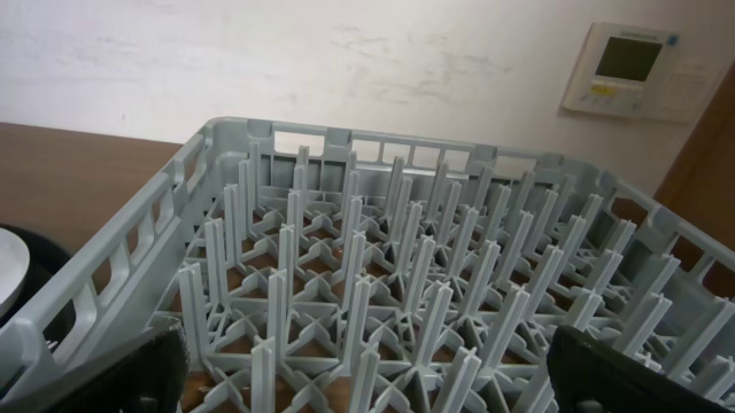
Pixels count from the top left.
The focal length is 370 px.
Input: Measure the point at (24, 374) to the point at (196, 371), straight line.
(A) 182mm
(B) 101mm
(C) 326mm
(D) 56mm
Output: B
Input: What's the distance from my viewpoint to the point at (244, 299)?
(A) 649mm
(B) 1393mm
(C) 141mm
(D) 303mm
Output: D
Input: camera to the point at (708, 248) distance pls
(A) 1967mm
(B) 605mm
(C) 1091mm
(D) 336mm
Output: D
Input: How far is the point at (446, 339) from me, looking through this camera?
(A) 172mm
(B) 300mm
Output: B
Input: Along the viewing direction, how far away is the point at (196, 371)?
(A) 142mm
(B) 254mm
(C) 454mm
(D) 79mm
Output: B
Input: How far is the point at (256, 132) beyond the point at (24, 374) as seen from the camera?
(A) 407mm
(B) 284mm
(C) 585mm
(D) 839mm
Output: B
